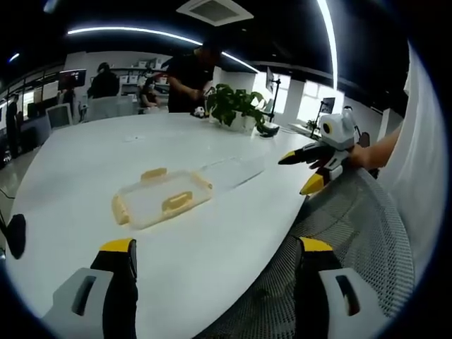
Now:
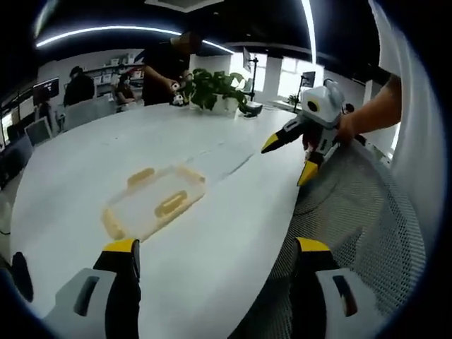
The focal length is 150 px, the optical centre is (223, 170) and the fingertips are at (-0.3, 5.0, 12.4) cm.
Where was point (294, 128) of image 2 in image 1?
[311, 149]
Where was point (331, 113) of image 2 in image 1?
[342, 135]
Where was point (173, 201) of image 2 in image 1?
[179, 199]
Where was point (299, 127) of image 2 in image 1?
[315, 149]
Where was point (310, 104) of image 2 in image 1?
[325, 127]
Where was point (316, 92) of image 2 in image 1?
[332, 116]
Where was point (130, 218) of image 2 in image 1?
[138, 207]
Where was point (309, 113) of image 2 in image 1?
[325, 136]
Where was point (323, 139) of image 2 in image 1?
[333, 158]
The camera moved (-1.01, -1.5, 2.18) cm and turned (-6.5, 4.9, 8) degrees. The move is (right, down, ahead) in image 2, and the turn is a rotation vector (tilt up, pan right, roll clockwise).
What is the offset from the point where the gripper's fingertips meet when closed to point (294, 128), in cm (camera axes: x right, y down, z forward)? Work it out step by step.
Match in image 1: (311, 149)
Lens distortion: too large to triangulate
Estimated depth ≈ 27.8 cm
Right of the camera ≈ 14.7 cm
Down from the camera ≈ -8.9 cm
Offset = (right, down, depth) − fingertips = (14.7, -8.9, 27.8) − (-0.3, 5.0, 12.4) = (15.0, -13.9, 15.4) cm
Is that point where the fingertips would close? no
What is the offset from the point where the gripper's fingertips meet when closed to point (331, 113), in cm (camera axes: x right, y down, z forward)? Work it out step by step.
Match in image 1: (342, 135)
Lens distortion: too large to triangulate
Estimated depth ≈ 20.1 cm
Right of the camera ≈ 19.3 cm
Down from the camera ≈ -10.3 cm
Offset = (right, down, depth) − fingertips = (19.3, -10.3, 20.1) − (-0.3, 5.0, 12.4) = (19.6, -15.3, 7.7) cm
Is that point where the fingertips would close? no
